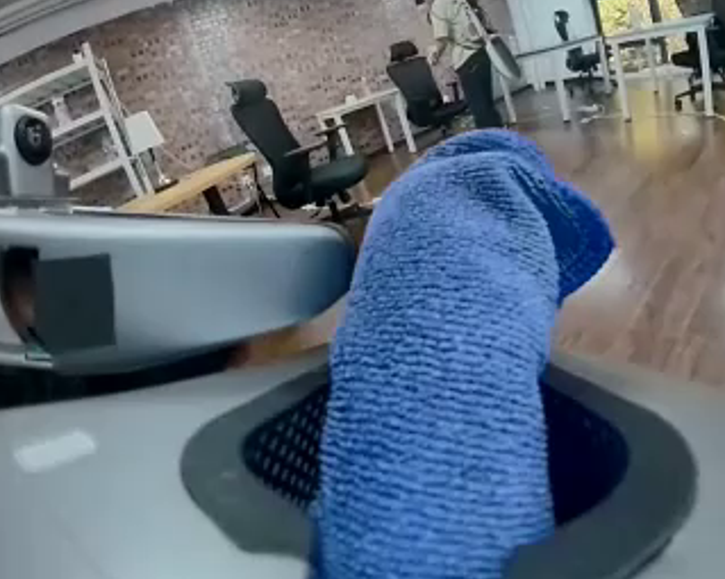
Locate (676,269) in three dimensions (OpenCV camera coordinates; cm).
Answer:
(107.5, 0.9, 91.6)

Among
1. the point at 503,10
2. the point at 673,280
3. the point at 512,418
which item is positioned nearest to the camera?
the point at 512,418

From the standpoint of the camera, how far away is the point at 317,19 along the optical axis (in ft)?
9.900

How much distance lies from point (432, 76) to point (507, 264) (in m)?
3.469

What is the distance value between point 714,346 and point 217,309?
1.151 meters

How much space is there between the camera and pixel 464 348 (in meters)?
0.066

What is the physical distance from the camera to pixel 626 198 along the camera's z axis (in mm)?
1331

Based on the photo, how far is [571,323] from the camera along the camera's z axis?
1009 millimetres

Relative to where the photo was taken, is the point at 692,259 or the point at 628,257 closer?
the point at 692,259

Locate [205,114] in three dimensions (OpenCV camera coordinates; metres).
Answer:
(-1.626, -1.602, 3.046)

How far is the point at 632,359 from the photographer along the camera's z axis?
2.647 feet

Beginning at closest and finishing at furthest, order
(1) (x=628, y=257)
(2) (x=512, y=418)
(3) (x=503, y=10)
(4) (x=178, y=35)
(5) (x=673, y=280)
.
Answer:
(2) (x=512, y=418)
(5) (x=673, y=280)
(1) (x=628, y=257)
(4) (x=178, y=35)
(3) (x=503, y=10)

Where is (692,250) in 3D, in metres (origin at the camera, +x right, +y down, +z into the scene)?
(1.192, -0.050, 0.923)

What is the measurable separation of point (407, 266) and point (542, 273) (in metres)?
0.033

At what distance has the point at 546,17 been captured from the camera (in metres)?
3.383

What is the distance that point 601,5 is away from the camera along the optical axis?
9.024 feet

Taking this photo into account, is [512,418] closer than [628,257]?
Yes

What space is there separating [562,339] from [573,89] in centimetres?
425.5

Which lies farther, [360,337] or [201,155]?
[201,155]

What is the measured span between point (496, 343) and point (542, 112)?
4.007m

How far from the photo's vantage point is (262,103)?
6.317 ft

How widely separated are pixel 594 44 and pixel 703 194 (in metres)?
3.390

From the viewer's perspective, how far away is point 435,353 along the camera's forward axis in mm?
67
